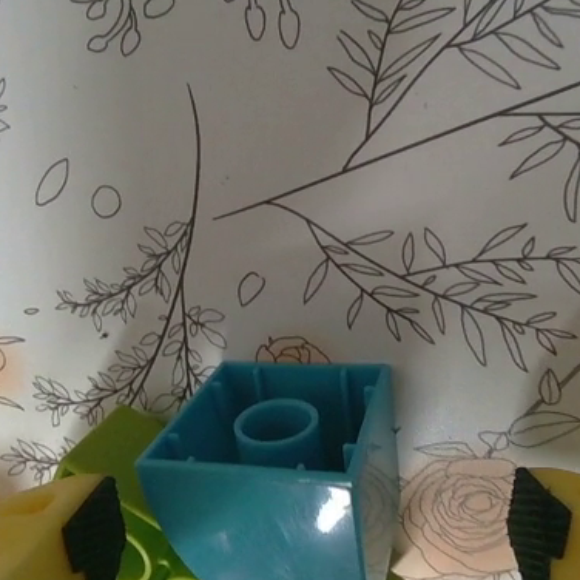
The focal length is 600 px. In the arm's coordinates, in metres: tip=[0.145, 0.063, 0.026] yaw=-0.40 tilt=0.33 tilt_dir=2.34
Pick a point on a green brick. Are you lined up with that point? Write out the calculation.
Green brick: pixel (139, 566)
Where the gripper would land: (316, 499)
Gap right in the picture ≈ -0.033 m
Gap up in the picture ≈ -0.022 m
Picture right, in the arm's axes = (cos(yaw), sin(yaw)) = (cos(-0.40), sin(-0.40)) = (0.921, -0.389)
Picture up, in the arm's axes = (-sin(yaw), cos(yaw)) = (0.389, 0.921)
Move = gap right · picture right + gap up · picture up = -0.033 · (0.921, -0.389) + (-0.022) · (0.389, 0.921) = (-0.039, -0.007) m
Target = tip + move = (0.145, 0.063) + (-0.039, -0.007) = (0.106, 0.056) m
Length of the move = √((-0.039)² + (-0.007)²) = 0.040 m
Lined up (within 0.02 m)? 0.040 ≥ 0.02, so no
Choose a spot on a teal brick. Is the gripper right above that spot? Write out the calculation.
Teal brick: pixel (273, 494)
Where the gripper would land: (316, 499)
Gap right in the picture ≈ -0.002 m
Gap up in the picture ≈ 0.009 m
Picture right, in the arm's axes = (cos(yaw), sin(yaw)) = (cos(-0.40), sin(-0.40)) = (0.921, -0.389)
Picture up, in the arm's axes = (-sin(yaw), cos(yaw)) = (0.389, 0.921)
Move = gap right · picture right + gap up · picture up = -0.002 · (0.921, -0.389) + 0.009 · (0.389, 0.921) = (0.002, 0.009) m
Target = tip + move = (0.145, 0.063) + (0.002, 0.009) = (0.147, 0.072) m
Length of the move = √(0.002² + 0.009²) = 0.009 m
Lined up (within 0.02 m)? 0.009 < 0.02, so yes
